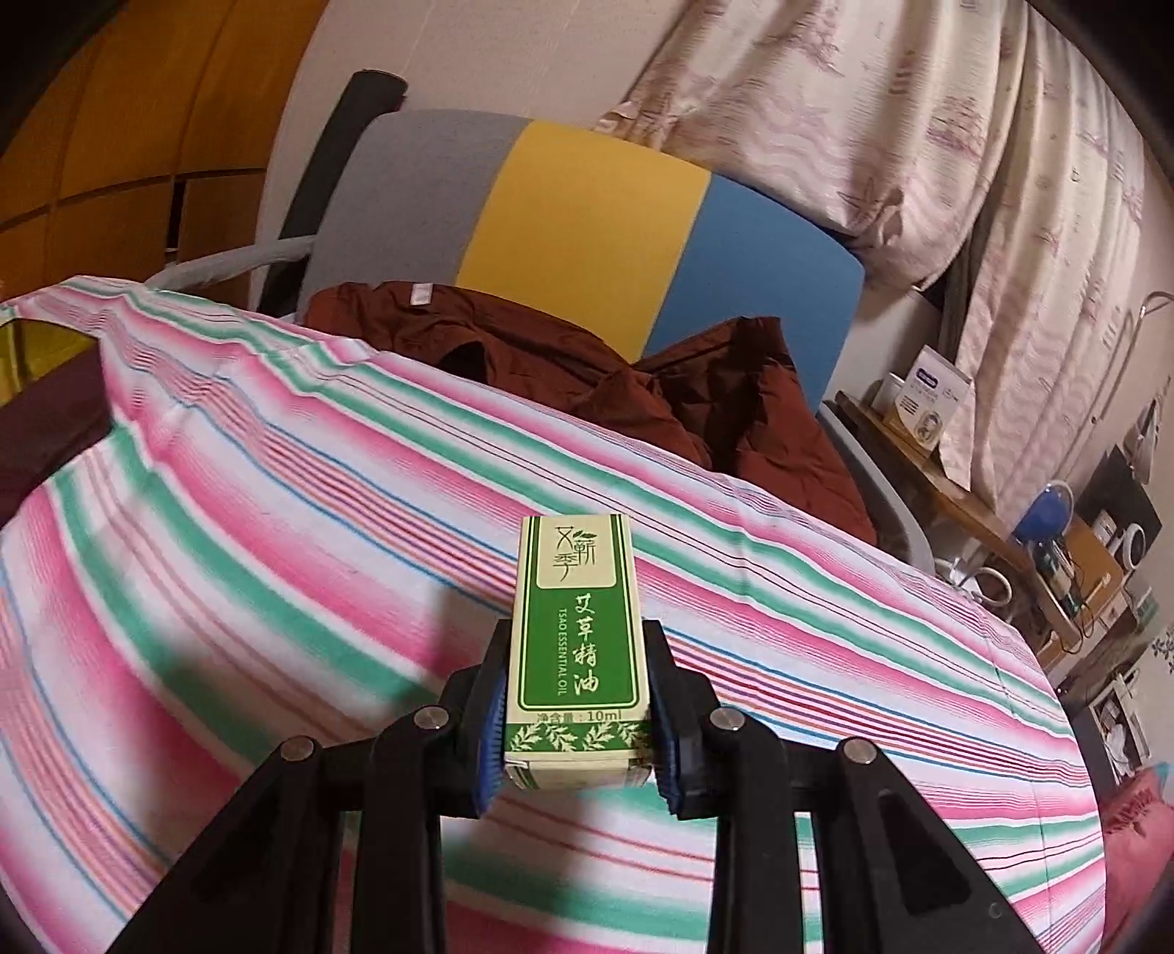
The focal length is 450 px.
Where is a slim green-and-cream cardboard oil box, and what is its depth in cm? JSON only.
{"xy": [577, 697], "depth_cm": 9.0}
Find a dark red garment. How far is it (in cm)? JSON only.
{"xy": [719, 398], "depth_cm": 66.9}
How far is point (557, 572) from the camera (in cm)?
11.6
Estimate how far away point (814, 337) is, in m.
0.745
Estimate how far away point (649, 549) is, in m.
0.240
